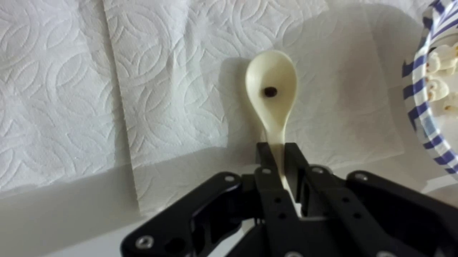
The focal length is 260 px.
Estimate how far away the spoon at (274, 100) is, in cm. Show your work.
Real size ≈ 6.9 cm
Opposite edges: (266, 51), (283, 155)
Size in the image = √((283 - 266)² + (155 - 51)²) = 105 px
Distance from the camera = focal length × real size / size in the image = 260 × 6.9 / 105 = 17.1 cm
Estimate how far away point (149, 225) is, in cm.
9.1
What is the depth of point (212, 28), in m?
0.191
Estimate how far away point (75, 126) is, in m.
0.178
